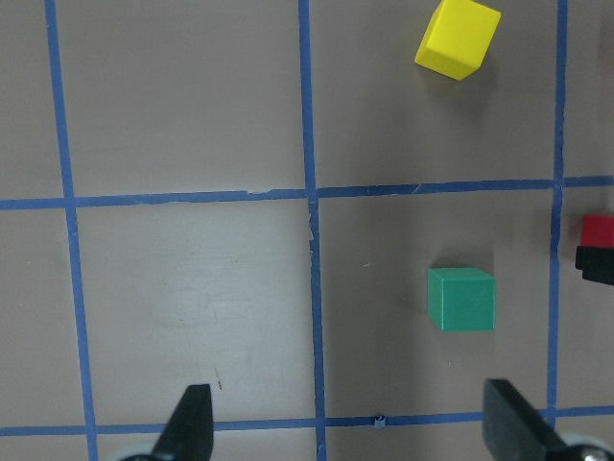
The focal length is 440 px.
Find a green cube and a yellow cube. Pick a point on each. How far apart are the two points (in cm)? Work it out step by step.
Green cube: at (461, 292), depth ≈ 39.9 cm
Yellow cube: at (461, 28), depth ≈ 37.0 cm
Difference across the image ≈ 22.5 cm
Depth difference = 39.9 - 37.0 = 2.9 cm
Straight-line distance = √(difference across the image² + depth difference²) = √(22.5² + 2.9²) = 22.7 cm
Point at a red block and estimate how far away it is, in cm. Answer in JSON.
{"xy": [598, 228], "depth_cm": 41.9}
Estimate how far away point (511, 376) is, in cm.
46.0
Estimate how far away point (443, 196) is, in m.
0.44
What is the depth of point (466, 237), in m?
0.44
